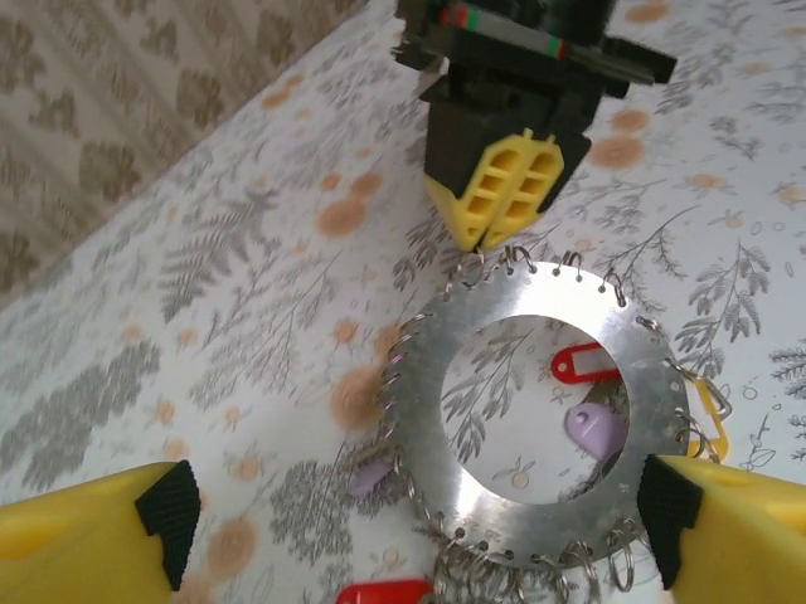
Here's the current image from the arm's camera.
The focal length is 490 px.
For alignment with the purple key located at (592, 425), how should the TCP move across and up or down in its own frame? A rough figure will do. Right by 9 centimetres, down by 9 centimetres.
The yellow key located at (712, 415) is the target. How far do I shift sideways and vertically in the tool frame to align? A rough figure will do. Right by 15 centimetres, down by 8 centimetres.
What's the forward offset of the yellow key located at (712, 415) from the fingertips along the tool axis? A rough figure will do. About 12 centimetres.
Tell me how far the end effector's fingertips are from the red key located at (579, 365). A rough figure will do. About 20 centimetres.
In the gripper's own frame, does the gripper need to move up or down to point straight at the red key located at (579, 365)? Down.
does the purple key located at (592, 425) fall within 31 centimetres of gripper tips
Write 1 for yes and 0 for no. 1
